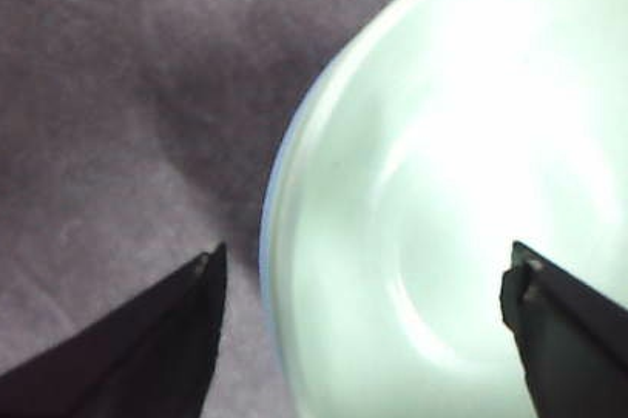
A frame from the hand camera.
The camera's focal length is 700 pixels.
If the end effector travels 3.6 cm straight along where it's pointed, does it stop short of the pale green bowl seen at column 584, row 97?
Yes.
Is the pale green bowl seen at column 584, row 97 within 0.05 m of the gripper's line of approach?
No.
